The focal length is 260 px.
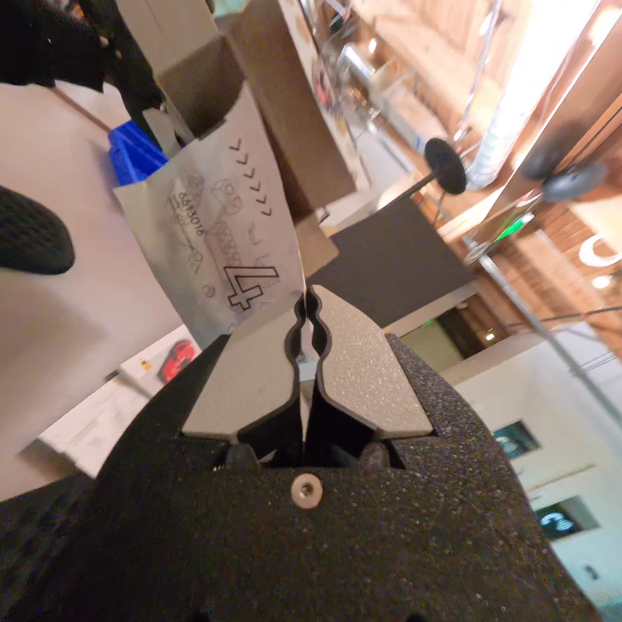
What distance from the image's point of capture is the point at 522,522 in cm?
4.9

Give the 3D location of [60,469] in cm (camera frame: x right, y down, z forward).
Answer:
(-24.4, 15.4, 25.4)

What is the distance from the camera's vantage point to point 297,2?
0.164 m

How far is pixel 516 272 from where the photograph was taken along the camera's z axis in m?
4.602

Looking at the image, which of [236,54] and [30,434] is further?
[30,434]

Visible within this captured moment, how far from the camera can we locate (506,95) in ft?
6.136

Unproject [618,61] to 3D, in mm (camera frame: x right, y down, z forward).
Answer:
(1472, -1192, 1247)

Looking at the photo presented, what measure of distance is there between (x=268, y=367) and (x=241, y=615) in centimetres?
5.2

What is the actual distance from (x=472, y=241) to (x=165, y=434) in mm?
4503

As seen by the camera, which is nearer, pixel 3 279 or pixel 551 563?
pixel 551 563

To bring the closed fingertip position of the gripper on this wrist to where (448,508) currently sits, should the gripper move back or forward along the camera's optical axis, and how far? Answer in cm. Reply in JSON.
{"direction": "back", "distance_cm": 9.7}

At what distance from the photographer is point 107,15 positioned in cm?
21.1

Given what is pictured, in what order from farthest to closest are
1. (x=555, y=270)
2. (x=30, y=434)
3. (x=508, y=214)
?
(x=555, y=270) > (x=508, y=214) > (x=30, y=434)

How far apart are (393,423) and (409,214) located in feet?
2.448

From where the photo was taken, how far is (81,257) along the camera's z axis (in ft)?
1.326

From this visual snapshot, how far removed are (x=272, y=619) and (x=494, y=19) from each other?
3.239 meters

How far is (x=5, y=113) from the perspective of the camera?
0.428 m

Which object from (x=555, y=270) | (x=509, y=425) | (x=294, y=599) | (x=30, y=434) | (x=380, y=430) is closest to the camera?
(x=294, y=599)

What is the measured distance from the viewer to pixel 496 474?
5.6 cm

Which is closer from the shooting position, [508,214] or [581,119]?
[581,119]

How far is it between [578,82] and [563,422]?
4407 mm

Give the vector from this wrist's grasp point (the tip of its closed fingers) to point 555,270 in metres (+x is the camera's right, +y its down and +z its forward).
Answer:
(3.243, -0.533, 3.312)

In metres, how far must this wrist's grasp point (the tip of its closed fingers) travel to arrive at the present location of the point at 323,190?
0.122

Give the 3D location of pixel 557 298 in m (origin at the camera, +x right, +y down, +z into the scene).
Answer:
(3.861, -0.190, 4.089)

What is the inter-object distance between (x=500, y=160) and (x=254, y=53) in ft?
10.267

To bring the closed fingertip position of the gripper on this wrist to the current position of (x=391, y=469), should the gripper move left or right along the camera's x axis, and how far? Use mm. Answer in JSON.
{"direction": "right", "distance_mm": 19}

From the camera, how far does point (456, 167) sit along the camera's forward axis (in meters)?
1.585
